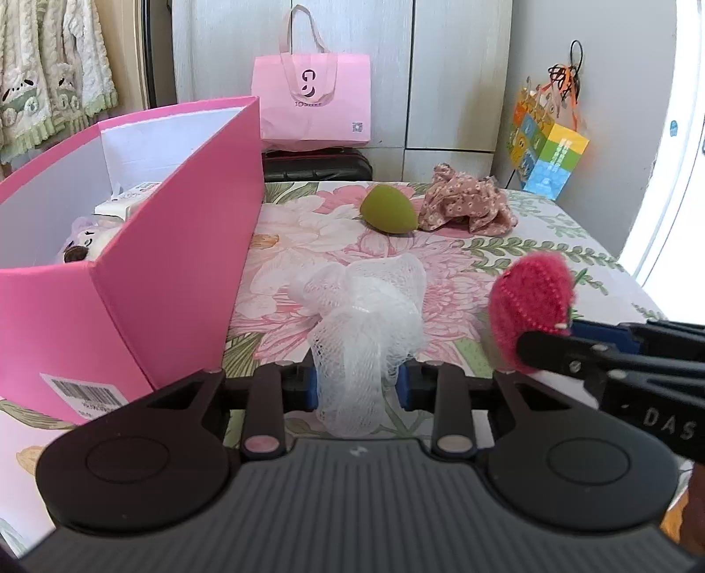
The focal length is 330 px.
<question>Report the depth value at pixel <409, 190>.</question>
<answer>14.8 inches</answer>
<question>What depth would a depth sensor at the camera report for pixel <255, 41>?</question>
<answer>28.8 inches</answer>
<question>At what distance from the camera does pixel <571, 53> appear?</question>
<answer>22.9 inches</answer>
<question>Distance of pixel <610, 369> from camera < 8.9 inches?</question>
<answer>yes</answer>
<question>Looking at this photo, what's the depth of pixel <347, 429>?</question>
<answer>5.0 inches</answer>
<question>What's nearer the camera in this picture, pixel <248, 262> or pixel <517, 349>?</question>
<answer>pixel <517, 349></answer>
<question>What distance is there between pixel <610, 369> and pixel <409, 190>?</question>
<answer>12.5 inches</answer>
